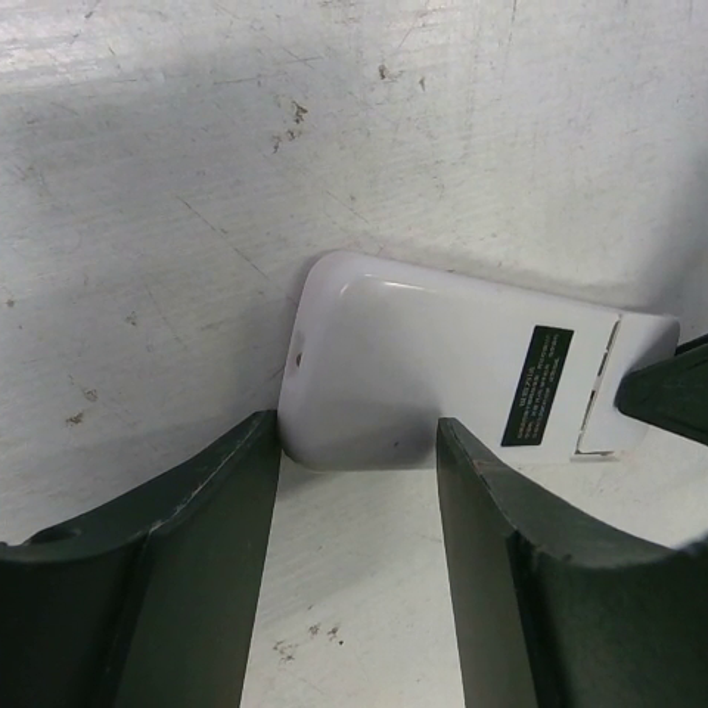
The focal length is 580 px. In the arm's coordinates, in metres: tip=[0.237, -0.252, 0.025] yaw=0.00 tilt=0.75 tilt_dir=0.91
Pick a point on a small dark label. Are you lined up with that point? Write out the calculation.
Small dark label: at (542, 375)
Spot straight below the gripper: (356, 427)
Gap right in the picture ≈ 0.056 m
Gap up in the picture ≈ 0.008 m
Picture right, in the arm's axes = (cos(yaw), sin(yaw)) = (cos(0.00), sin(0.00)) = (1.000, 0.000)
Picture up, in the arm's axes = (-sin(yaw), cos(yaw)) = (0.000, 1.000)
Move = gap right × picture right + gap up × picture up = 0.056 × (1.000, 0.000) + 0.008 × (0.000, 1.000) = (0.056, 0.008) m
Goal = tip + move = (0.237, -0.252) + (0.056, 0.008) = (0.293, -0.244) m
Length of the move = √(0.056² + 0.008²) = 0.057 m
Lined up (within 0.02 m)? 0.057 ≥ 0.02, so no
